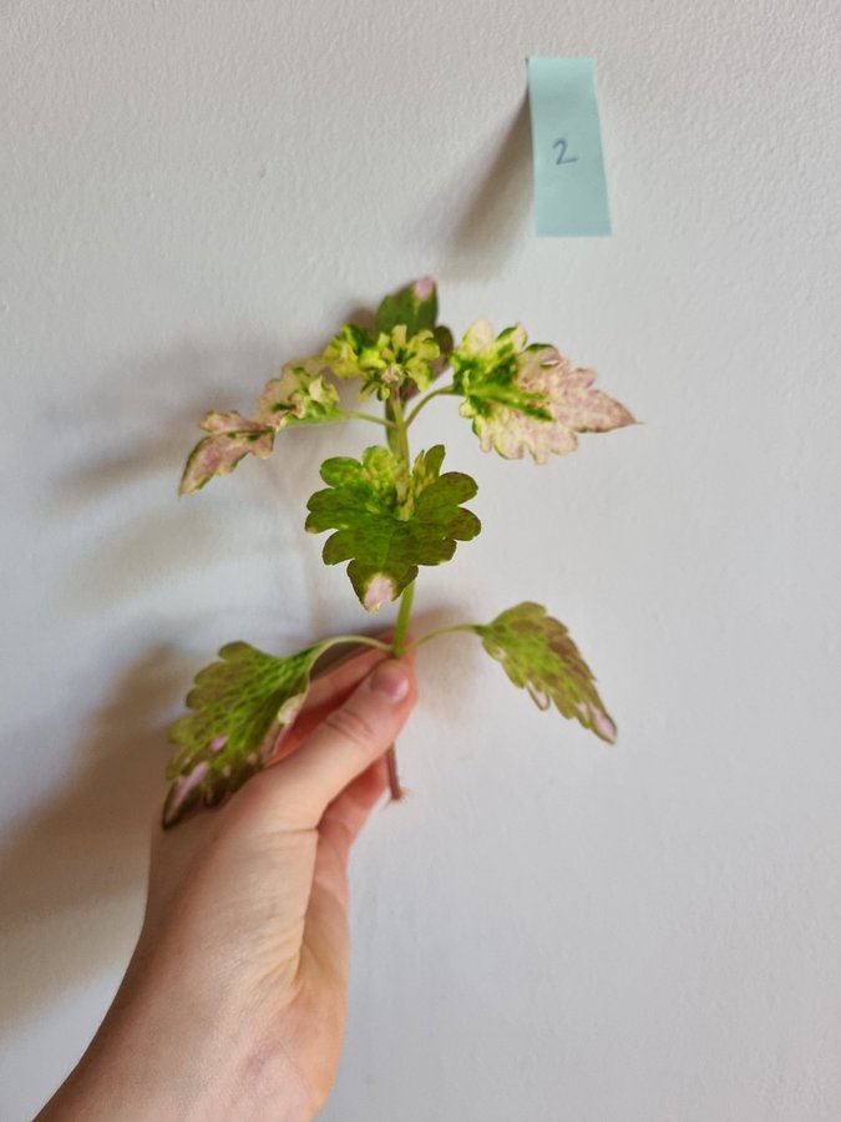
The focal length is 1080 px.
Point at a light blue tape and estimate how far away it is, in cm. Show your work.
Location: (567, 148)
Edge pixels: (558, 59), (574, 236)
Apparent size = √((574 − 558)² + (236 − 59)²) = 178 px
True size ≈ 5.7 cm
Distance from the camera = focal length × true size ÷ apparent size = 1080 × 5.7 ÷ 178 = 34.6 cm
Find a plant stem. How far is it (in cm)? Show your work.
Location: (409, 592)
Edge pixels: (398, 394), (398, 802)
Apparent size = 802 − 394 = 408 px
True size ≈ 13.0 cm
Distance from the camera = focal length × true size ÷ apparent size = 1080 × 13.0 ÷ 408 = 34.4 cm
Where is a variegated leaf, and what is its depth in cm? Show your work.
Location: (233, 723)
Edge pixels: (163, 824), (319, 643)
Apparent size = √((319 − 163)² + (824 − 643)²) = 239 px
True size ≈ 7.9 cm
Distance from the camera = focal length × true size ÷ apparent size = 1080 × 7.9 ÷ 239 = 35.7 cm
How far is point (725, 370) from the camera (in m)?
0.379
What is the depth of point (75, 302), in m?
0.365
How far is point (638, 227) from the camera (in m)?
0.365
